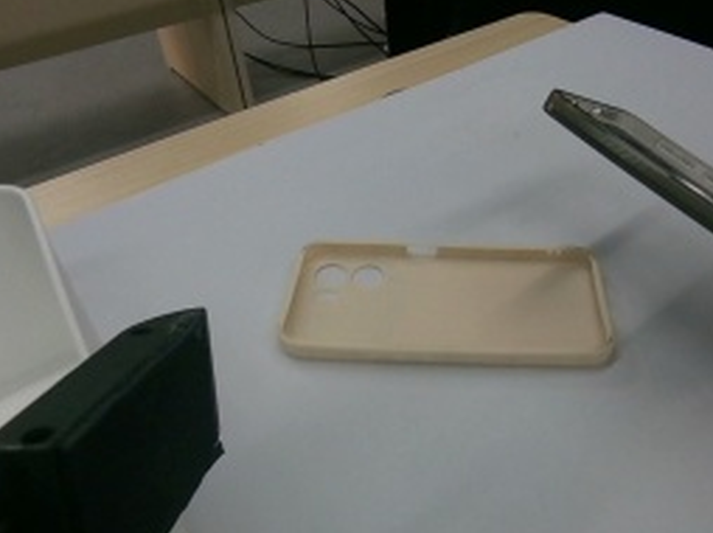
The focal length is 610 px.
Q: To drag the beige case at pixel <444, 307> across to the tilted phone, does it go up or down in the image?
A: up
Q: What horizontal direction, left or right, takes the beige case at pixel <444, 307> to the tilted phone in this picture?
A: right
